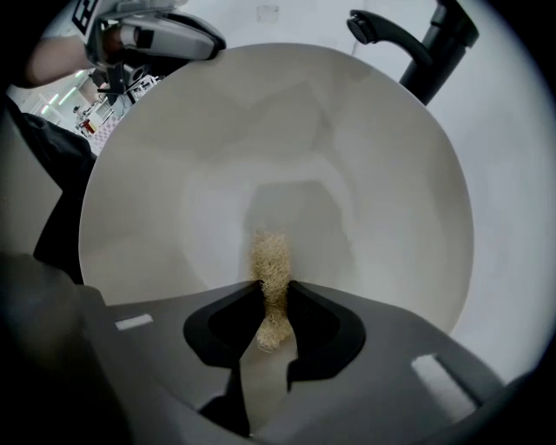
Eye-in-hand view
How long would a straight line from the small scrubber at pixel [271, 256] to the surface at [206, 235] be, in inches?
~2.7 inches

